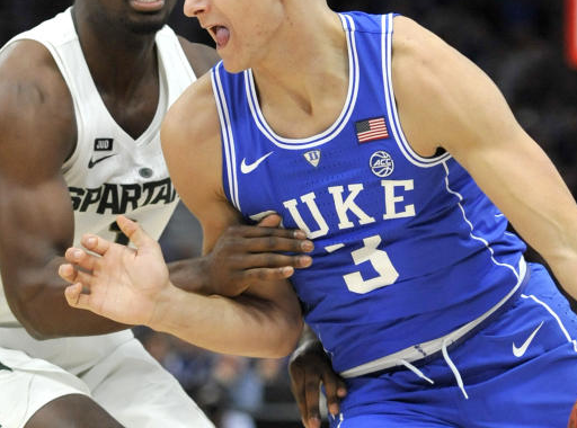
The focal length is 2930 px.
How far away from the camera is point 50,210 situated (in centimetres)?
725

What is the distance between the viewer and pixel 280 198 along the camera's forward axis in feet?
22.7

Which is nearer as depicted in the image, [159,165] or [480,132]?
[480,132]

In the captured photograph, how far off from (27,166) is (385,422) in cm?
115

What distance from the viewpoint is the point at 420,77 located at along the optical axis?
6.73m

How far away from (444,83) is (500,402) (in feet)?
2.69

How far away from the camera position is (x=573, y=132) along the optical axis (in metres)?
34.1

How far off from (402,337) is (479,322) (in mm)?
229

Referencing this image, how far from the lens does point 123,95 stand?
316 inches

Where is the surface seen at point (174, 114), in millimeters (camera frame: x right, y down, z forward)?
(-280, -244, 7182)

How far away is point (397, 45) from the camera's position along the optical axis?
22.6ft

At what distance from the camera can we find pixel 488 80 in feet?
22.6

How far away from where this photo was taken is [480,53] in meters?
37.6

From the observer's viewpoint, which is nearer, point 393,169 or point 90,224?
point 393,169

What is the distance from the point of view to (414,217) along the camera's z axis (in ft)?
22.8

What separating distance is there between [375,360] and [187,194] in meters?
0.62

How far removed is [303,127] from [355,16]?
1.10 ft

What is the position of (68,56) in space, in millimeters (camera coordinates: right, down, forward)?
(-584, -417, 7799)

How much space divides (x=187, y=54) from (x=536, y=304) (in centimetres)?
168

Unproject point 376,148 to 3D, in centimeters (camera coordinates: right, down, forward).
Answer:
(20, -15, 679)
